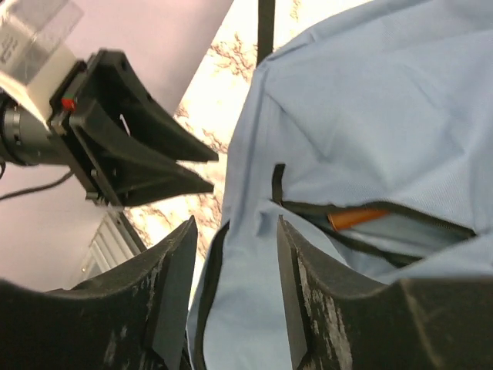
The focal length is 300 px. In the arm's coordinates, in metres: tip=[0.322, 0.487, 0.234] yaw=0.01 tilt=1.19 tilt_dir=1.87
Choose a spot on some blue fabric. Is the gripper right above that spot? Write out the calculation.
Blue fabric: at (372, 105)
Going straight down, the gripper lands at: (341, 239)
Error right in the image ≈ 0.042 m
Error up in the image ≈ 0.110 m
Image right, in the arm's axes = (cos(yaw), sin(yaw)) = (cos(0.01), sin(0.01)) = (1.000, 0.010)
Image up, in the arm's axes = (-sin(yaw), cos(yaw)) = (-0.010, 1.000)
Move = error right × image right + error up × image up = 0.042 × (1.000, 0.010) + 0.110 × (-0.010, 1.000) = (0.041, 0.110) m
Goal = tip + move = (0.322, 0.487) + (0.041, 0.110) = (0.363, 0.597) m
Length of the move = √(0.041² + 0.110²) = 0.117 m
Lined up (within 0.02 m)? 0.117 ≥ 0.02, so no
